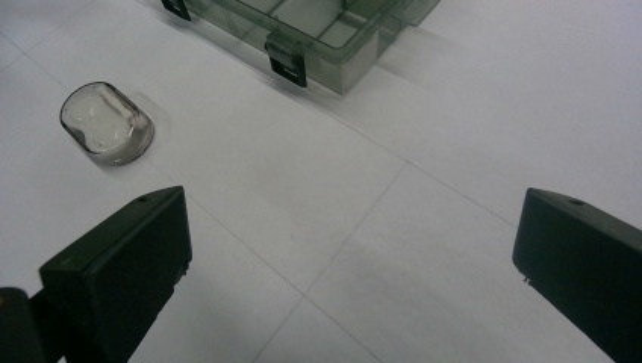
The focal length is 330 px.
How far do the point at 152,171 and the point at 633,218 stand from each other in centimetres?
26.7

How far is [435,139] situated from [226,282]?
0.463ft

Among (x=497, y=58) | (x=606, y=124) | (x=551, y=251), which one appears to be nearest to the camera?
(x=551, y=251)

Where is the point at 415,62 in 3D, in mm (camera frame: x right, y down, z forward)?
(62, -77, 214)

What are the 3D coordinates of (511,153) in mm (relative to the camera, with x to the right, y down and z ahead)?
(106, -15, 183)

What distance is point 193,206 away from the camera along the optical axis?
0.637 ft

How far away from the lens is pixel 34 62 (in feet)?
0.858

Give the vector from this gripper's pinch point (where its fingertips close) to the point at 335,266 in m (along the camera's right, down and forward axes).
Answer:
(-0.001, 0.038, 0.058)

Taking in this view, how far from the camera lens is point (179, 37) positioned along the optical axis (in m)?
0.252

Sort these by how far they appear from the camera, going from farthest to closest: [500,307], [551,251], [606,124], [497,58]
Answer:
[497,58], [606,124], [500,307], [551,251]

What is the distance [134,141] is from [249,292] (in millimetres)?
119

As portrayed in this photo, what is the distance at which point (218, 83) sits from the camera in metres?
0.228

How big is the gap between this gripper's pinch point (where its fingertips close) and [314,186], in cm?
7.8

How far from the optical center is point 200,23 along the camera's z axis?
0.833 feet

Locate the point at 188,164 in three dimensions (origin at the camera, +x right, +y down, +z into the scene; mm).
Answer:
(-83, -11, 206)

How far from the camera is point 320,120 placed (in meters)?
0.206

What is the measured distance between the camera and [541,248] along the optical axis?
3.21 inches

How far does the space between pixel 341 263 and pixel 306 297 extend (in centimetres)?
2.4

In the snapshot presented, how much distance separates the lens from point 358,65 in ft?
0.635

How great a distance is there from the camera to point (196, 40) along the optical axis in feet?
0.815

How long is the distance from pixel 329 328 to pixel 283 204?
0.228ft

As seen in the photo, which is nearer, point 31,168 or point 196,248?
point 196,248

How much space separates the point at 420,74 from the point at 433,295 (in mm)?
134

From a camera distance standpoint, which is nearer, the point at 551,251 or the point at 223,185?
the point at 551,251

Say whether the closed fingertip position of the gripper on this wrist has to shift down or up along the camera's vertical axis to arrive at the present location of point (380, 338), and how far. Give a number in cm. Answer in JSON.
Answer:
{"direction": "down", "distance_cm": 6.8}

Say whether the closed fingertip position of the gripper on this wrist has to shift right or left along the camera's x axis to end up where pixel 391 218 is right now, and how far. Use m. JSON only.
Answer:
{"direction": "right", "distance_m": 0.029}

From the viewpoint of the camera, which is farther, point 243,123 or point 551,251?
point 243,123
